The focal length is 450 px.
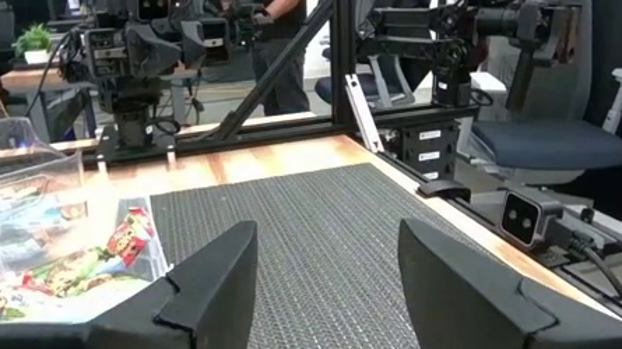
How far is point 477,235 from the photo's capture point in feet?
1.580

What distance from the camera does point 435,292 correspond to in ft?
0.284

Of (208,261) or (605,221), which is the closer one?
(208,261)

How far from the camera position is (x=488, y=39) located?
0.841 metres

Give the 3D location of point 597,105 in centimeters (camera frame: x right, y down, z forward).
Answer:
(128.8, -31.3, 208.0)

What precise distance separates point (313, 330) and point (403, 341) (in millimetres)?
68

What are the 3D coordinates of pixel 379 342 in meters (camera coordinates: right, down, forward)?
(0.051, 0.126, 0.343)

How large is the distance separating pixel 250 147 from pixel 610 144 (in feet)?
5.692

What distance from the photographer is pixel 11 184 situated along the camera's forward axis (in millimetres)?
406

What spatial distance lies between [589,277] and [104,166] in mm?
651

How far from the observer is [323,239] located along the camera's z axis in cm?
48.5

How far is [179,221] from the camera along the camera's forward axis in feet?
1.745

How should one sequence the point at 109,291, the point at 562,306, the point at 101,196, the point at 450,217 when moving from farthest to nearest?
the point at 101,196
the point at 450,217
the point at 109,291
the point at 562,306

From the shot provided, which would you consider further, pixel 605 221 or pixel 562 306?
pixel 605 221

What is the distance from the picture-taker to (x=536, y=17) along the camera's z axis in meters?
0.715

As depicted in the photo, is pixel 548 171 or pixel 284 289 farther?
pixel 548 171

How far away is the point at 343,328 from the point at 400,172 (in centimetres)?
33.4

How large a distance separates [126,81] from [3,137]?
189 mm

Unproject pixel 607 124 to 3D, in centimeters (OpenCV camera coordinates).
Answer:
(128.2, -21.6, 200.6)

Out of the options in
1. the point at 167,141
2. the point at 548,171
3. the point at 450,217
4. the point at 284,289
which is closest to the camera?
the point at 284,289

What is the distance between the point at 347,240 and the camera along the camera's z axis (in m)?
0.480

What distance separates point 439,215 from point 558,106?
1.951 m

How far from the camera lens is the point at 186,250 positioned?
47.1 centimetres
